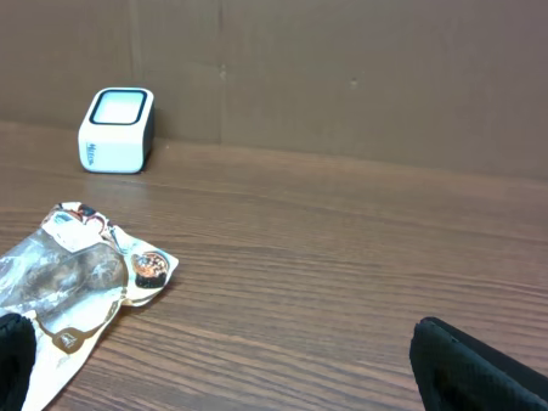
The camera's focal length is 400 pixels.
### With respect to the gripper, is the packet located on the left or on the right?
Left

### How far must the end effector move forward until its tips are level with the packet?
~7.8 inches

